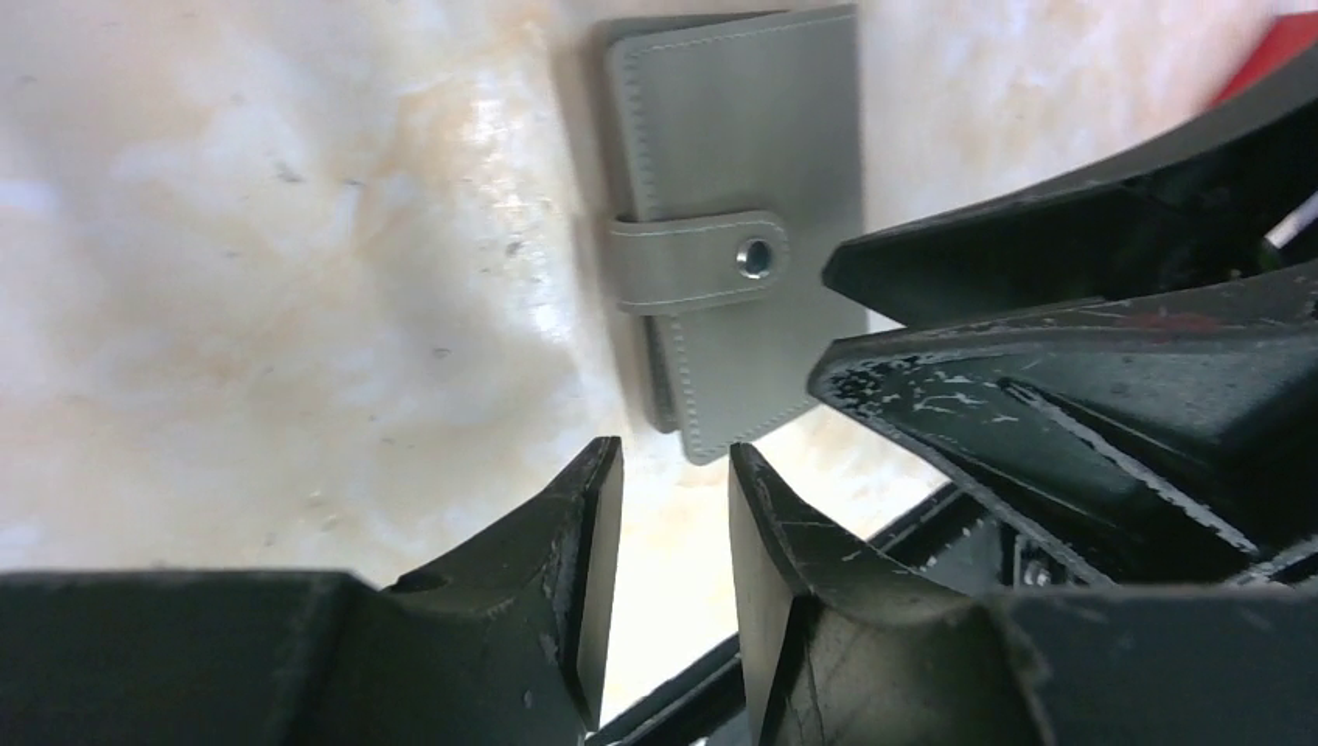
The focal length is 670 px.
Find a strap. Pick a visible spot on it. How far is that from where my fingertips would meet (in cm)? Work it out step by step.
Where the fingertips would meet: pixel (670, 460), depth ≈ 14.9 cm
Strap: pixel (701, 263), depth ≈ 15.8 cm
Ahead = object depth − fingertip depth = 15.8 − 14.9 = 0.9 cm
Right of the fingertips ≈ 0.7 cm
Down from the fingertips ≈ -4.5 cm
Distance = √(ahead² + right² + down²) = √(0.9² + 0.7² + (-4.5)²) = 4.6 cm
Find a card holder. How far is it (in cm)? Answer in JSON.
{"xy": [734, 84], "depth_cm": 15.4}
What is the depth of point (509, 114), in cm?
14.5
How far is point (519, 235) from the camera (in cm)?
15.3
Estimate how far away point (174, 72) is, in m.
0.112
